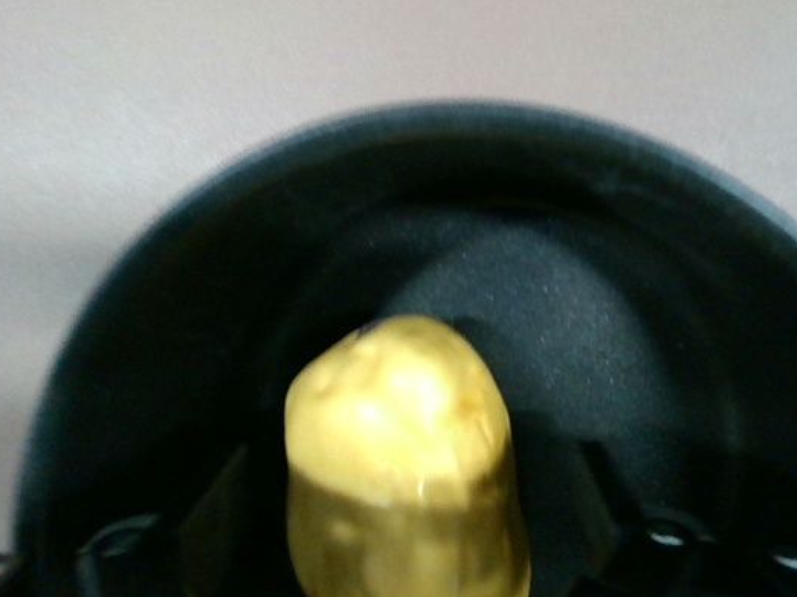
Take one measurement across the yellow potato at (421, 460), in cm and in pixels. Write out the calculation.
Physical size ≈ 5.4 cm
Opposite edges: (288, 463), (514, 459)
Size in the image = √((514 − 288)² + (463 − 459)²) = 226 px
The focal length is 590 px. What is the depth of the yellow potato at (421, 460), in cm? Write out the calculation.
Distance = focal length × physical size ÷ size in the image = 590 × 5.4 ÷ 226 = 14.1 cm
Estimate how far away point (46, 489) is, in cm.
11.6
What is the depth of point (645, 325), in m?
0.172
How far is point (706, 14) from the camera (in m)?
0.179
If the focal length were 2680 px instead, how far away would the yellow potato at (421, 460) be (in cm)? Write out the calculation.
Distance = focal length × physical size ÷ size in the image = 2680 × 5.4 ÷ 226 = 64.0 cm
